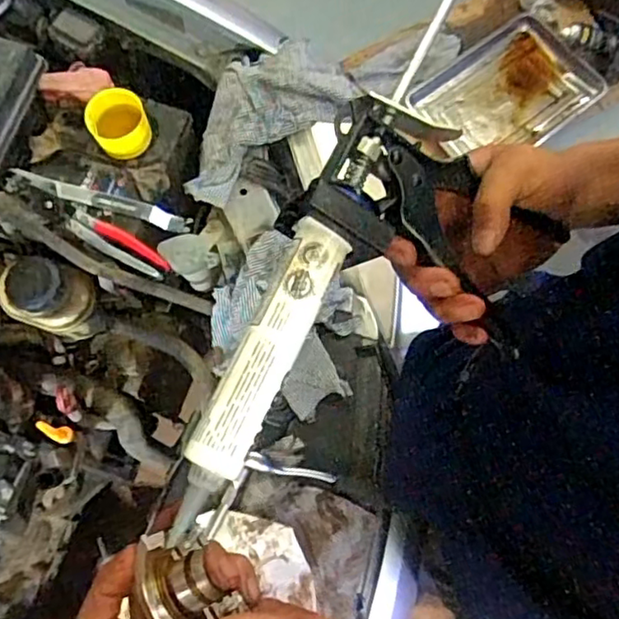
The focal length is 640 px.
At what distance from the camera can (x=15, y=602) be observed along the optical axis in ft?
3.283

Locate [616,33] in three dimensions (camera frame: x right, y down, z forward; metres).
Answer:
(0.786, -0.706, 1.667)

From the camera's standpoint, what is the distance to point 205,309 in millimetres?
828

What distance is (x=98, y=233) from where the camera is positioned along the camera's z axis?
777 millimetres

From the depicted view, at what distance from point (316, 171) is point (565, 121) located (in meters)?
1.162

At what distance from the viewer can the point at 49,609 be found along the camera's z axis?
1.070 meters

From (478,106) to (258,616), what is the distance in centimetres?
167.2

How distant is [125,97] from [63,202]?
0.153 meters

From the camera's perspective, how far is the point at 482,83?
173.5 centimetres

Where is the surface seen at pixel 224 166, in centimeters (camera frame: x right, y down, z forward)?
(-10.3, -17.3, 78.4)

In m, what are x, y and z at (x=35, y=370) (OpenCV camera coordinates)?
(-0.416, 0.094, 0.967)

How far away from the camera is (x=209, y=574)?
328mm

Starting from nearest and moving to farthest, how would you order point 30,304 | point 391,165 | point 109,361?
point 391,165 → point 30,304 → point 109,361

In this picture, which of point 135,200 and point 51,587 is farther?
point 51,587

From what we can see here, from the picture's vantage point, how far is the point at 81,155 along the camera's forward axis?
0.817 metres

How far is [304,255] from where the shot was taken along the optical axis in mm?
344

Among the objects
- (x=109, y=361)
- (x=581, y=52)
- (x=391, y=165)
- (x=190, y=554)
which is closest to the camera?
(x=190, y=554)

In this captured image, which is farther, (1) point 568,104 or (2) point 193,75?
(1) point 568,104

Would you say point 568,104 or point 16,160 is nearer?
point 16,160

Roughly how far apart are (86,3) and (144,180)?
25.6 centimetres

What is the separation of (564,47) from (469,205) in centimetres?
155.5

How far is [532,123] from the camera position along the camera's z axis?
173.1 cm

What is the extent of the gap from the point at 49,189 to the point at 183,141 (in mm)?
177
